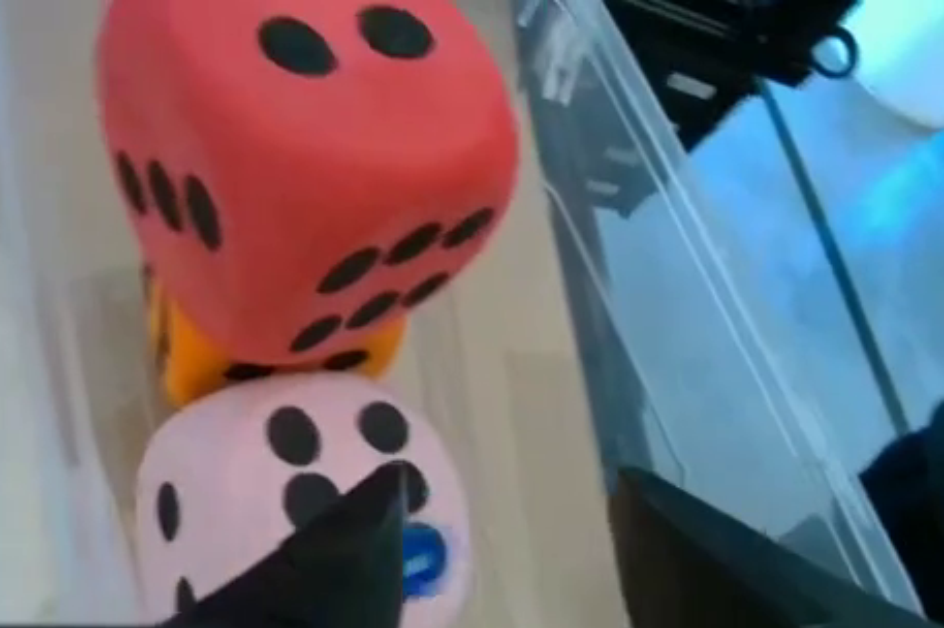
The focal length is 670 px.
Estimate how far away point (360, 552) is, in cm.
7.4
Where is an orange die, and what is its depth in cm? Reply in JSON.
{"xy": [199, 370], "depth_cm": 20.9}
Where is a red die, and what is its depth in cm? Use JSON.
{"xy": [308, 114], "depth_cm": 13.4}
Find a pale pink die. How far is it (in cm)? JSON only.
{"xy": [255, 457], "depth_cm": 17.6}
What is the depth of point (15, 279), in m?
0.26
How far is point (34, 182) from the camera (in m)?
0.28
